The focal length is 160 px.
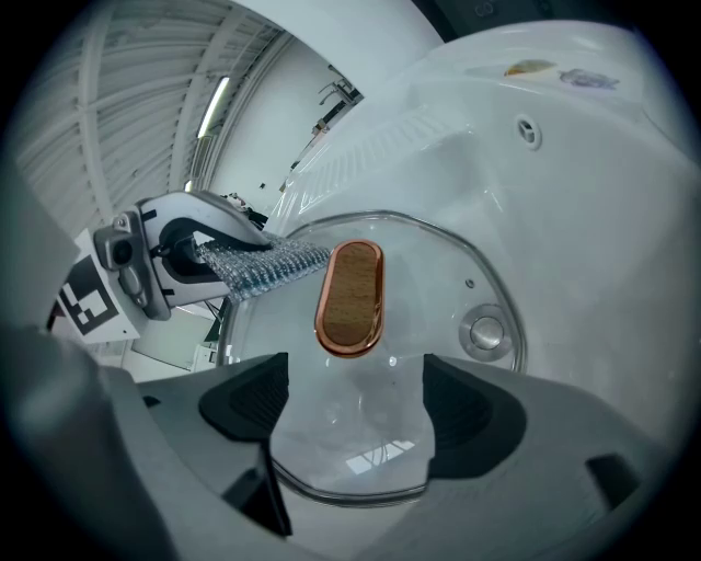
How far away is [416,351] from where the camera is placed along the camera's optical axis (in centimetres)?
17.7

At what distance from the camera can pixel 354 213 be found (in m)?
0.231

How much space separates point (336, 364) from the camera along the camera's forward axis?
226mm

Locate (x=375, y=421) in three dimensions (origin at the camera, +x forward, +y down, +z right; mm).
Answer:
(159, 181, 25)

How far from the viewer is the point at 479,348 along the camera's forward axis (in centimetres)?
13.8

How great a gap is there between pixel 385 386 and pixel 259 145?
4.750m

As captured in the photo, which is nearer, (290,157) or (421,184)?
(421,184)

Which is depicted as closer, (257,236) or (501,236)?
(257,236)

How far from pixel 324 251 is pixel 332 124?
724 mm

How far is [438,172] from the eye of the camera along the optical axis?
18.1cm

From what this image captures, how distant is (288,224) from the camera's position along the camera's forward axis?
246mm

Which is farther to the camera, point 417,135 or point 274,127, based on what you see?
point 274,127

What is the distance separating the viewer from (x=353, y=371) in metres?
0.209

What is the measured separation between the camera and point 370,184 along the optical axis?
213 mm

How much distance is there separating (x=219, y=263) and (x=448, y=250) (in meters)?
0.238

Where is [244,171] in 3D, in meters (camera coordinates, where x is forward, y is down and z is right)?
(3.424, -2.652, -2.867)

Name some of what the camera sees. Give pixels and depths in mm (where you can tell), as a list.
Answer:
- glass pot lid (439, 279)
- sink (579, 207)
- handle (351, 296): 86 mm

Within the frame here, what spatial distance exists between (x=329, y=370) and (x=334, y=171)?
0.336 m
